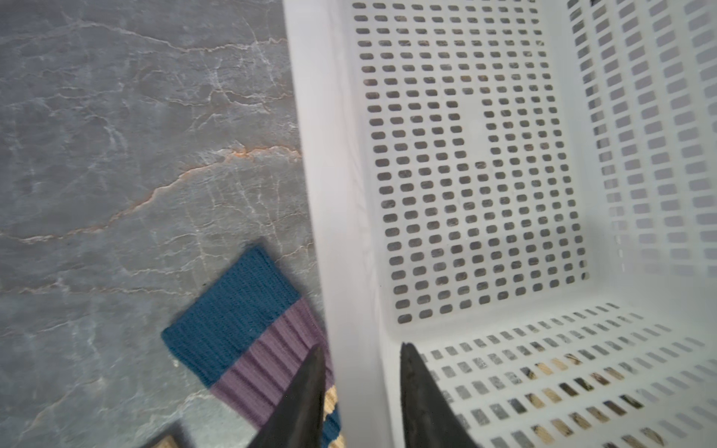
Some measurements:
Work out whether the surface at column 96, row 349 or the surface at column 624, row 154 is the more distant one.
The surface at column 624, row 154.
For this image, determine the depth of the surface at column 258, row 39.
About 179mm.
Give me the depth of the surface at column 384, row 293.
About 177mm.
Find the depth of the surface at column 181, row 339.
About 149mm.
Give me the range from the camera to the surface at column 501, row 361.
About 167mm.
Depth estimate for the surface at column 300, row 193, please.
About 175mm.
